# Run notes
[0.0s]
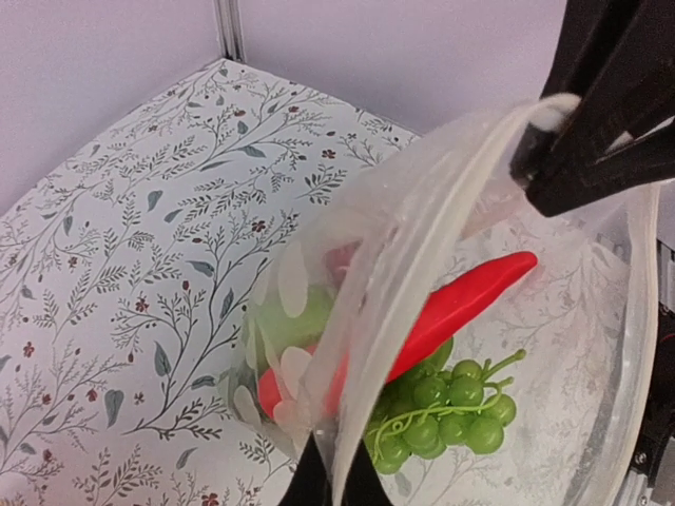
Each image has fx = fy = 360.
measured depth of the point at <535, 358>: 28.1 cm
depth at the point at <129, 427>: 23.7 cm
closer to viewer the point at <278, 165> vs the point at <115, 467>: The point at <115, 467>
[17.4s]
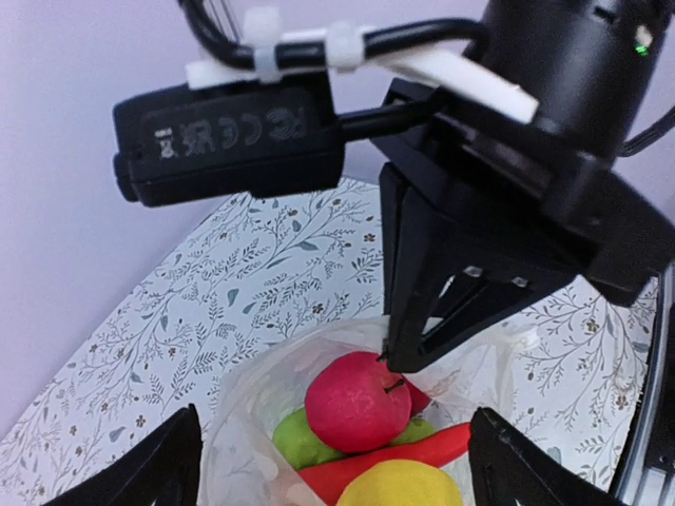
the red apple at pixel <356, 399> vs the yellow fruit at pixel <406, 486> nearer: The yellow fruit
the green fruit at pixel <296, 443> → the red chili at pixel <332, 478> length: 5.4 cm
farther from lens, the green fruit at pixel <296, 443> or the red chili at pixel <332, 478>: The green fruit
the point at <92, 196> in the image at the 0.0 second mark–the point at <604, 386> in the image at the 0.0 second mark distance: 60.2 cm
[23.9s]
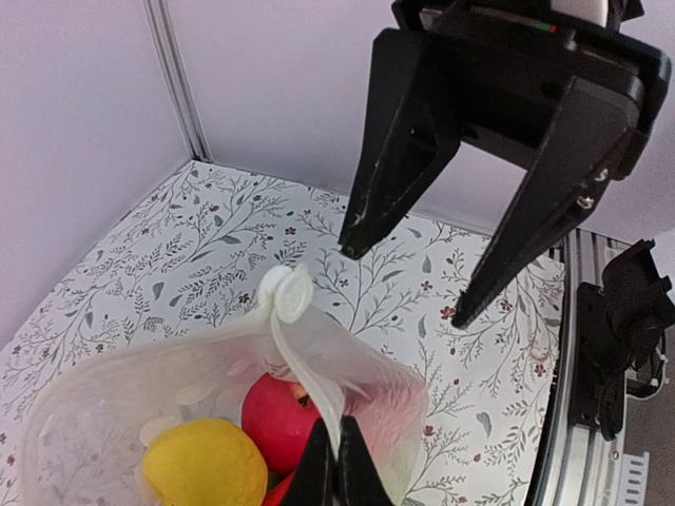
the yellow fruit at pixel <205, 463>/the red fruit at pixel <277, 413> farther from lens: The red fruit
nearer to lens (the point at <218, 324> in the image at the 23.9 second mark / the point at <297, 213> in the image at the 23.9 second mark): The point at <218, 324> in the image at the 23.9 second mark
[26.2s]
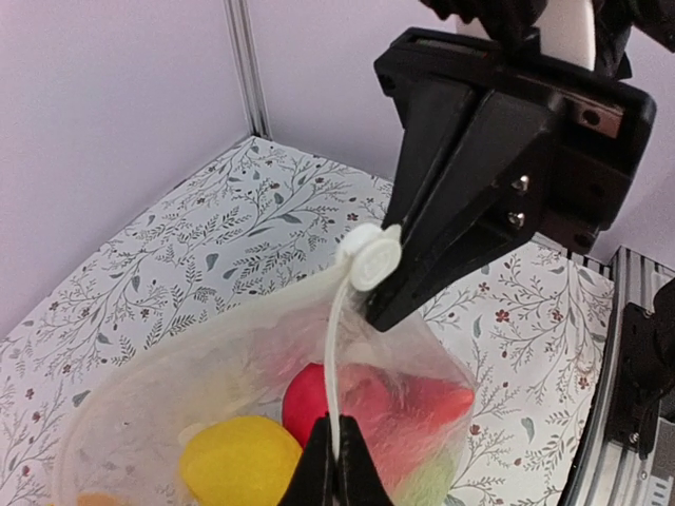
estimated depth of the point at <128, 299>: 43.5 cm
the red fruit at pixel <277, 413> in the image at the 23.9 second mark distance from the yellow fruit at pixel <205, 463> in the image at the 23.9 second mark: 5.6 cm
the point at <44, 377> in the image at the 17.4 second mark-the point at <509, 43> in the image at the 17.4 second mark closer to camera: The point at <509, 43> in the image at the 17.4 second mark
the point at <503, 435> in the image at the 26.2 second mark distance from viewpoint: 29.5 cm
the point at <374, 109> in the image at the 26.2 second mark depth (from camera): 56.6 cm
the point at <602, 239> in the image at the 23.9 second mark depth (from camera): 45.9 cm
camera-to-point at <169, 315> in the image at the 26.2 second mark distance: 41.7 cm
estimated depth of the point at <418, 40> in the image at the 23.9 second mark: 10.0 cm
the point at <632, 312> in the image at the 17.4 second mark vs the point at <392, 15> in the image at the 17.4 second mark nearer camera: The point at <632, 312> in the image at the 17.4 second mark
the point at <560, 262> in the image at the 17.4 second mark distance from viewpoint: 9.3 cm
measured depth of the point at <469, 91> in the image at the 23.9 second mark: 12.0 cm
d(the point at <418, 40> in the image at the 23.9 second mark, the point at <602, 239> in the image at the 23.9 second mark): 53.6 cm
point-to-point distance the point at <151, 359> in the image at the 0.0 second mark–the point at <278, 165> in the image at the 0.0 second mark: 24.9 cm
